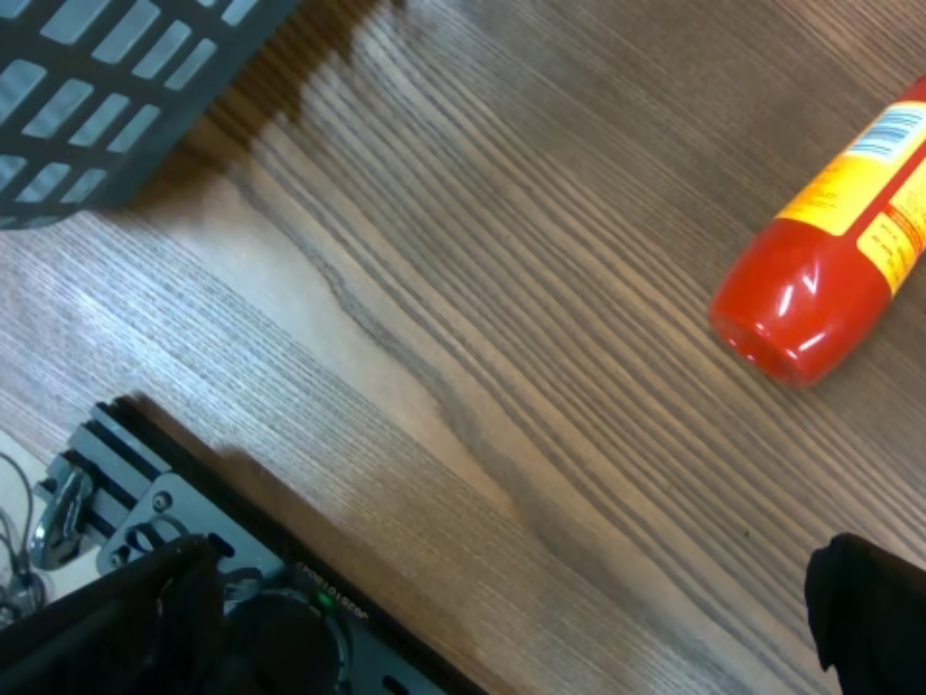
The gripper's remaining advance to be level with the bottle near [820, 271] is 0.168 m.
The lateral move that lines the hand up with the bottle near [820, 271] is 0.119 m right.
